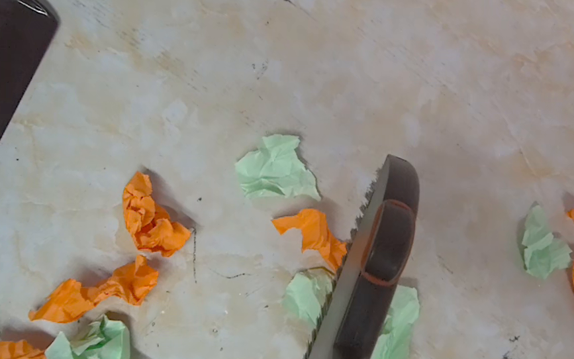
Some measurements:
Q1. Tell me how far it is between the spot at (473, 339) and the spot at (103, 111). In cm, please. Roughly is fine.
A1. 31

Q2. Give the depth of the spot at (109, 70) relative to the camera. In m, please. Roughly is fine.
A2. 0.33

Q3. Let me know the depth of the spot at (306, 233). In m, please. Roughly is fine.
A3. 0.31

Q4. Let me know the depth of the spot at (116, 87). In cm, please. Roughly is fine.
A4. 32

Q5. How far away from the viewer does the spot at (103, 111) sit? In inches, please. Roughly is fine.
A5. 13

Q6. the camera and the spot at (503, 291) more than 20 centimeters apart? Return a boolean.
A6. true

